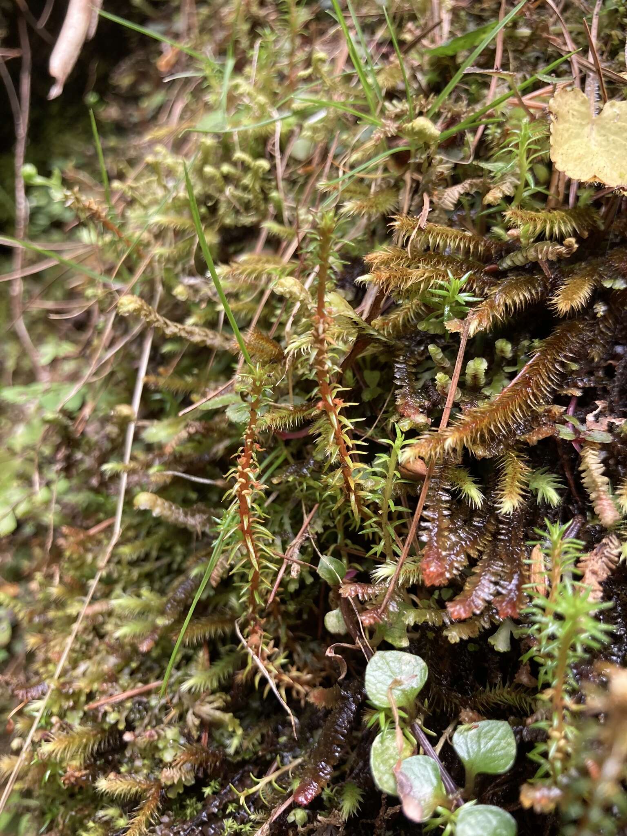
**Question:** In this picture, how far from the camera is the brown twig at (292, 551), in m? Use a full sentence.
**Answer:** The z-distance from the camera to the brown twig at (292, 551) is 0.088 meters.

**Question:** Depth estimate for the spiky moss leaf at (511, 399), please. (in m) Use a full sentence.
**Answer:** From the lens, the spiky moss leaf at (511, 399) is about 0.080 meters away.

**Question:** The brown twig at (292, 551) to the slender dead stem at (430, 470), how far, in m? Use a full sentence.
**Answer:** The slender dead stem at (430, 470) lies at a distance from the brown twig at (292, 551) of about 0.024 meters.

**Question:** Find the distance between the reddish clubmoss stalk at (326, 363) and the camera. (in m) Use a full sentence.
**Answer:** The camera sees the reddish clubmoss stalk at (326, 363) at a depth of 0.072 meters.

